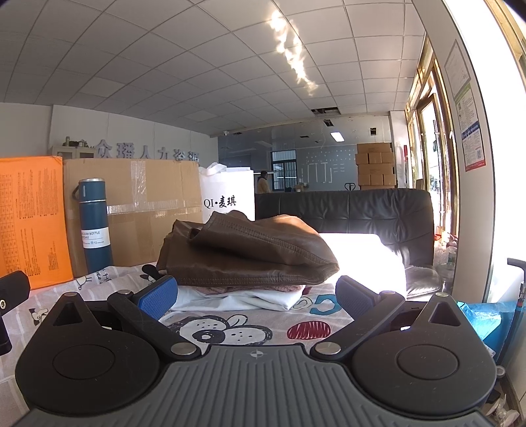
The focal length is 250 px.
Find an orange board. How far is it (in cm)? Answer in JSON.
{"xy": [50, 263], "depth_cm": 38.9}
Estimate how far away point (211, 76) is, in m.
2.98
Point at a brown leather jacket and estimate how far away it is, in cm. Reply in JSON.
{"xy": [230, 249], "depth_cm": 31.4}
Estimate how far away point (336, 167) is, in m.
5.00
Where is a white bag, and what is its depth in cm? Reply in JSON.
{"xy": [227, 189], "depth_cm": 84.3}
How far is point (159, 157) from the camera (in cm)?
466.2
